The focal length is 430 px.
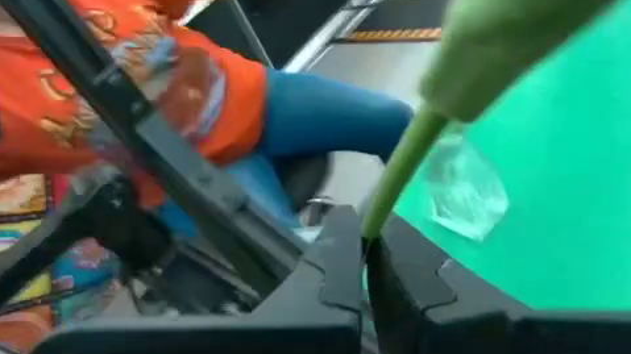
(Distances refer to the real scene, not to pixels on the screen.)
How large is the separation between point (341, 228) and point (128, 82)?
200mm

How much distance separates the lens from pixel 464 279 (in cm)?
6.8

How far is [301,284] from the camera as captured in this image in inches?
2.63

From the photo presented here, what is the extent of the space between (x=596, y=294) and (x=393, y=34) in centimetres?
238.4

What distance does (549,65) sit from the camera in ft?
1.756

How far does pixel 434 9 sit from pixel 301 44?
33.22 inches

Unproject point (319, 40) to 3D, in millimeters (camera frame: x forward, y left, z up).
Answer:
(2791, -27, 911)

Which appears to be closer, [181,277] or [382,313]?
[382,313]

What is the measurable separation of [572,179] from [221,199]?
33.9cm

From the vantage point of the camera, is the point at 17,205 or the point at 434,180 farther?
the point at 17,205

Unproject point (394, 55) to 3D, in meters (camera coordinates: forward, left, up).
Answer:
(2.325, -0.437, 0.671)

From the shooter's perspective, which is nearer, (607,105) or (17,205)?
(607,105)

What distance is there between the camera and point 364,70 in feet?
7.741

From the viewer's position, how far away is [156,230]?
544mm

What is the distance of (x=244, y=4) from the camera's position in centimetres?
229.5

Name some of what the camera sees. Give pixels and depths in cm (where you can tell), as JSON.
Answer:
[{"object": "thin green stem", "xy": [401, 171], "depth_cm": 8.5}, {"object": "orange shirt", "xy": [5, 82]}]

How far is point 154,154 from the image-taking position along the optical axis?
0.815 ft

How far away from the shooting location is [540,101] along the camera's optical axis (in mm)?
497
